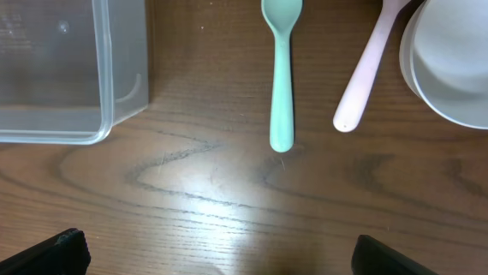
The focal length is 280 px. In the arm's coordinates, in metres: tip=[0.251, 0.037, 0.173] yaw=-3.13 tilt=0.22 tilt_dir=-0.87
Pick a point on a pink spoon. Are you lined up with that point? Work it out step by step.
Pink spoon: pixel (350, 110)
Going straight down, the gripper lands at: (244, 141)
Gap right in the picture ≈ 0.092 m
Gap up in the picture ≈ 0.033 m
Picture right, in the arm's axes = (cos(yaw), sin(yaw)) = (cos(-3.13), sin(-3.13)) = (-1.000, -0.012)
Picture up, in the arm's axes = (-sin(yaw), cos(yaw)) = (0.012, -1.000)
Move = gap right · picture right + gap up · picture up = 0.092 · (-1.000, -0.012) + 0.033 · (0.012, -1.000) = (-0.092, -0.034) m
New position = tip + move = (0.251, 0.037) + (-0.092, -0.034) = (0.159, 0.003) m
Distance to move = √((-0.092)² + (-0.034)²) = 0.098 m
Lined up (within 0.02 m)? 0.098 ≥ 0.02, so no
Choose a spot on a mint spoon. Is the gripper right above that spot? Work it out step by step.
Mint spoon: pixel (285, 14)
Going straight down, the gripper lands at: (244, 141)
Gap right in the picture ≈ 0.031 m
Gap up in the picture ≈ 0.111 m
Picture right, in the arm's axes = (cos(yaw), sin(yaw)) = (cos(-3.13), sin(-3.13)) = (-1.000, -0.012)
Picture up, in the arm's axes = (-sin(yaw), cos(yaw)) = (0.012, -1.000)
Move = gap right · picture right + gap up · picture up = 0.031 · (-1.000, -0.012) + 0.111 · (0.012, -1.000) = (-0.030, -0.111) m
New position = tip + move = (0.251, 0.037) + (-0.030, -0.111) = (0.221, -0.074) m
Distance to move = √((-0.030)² + (-0.111)²) = 0.115 m
Lined up (within 0.02 m)? 0.115 ≥ 0.02, so no
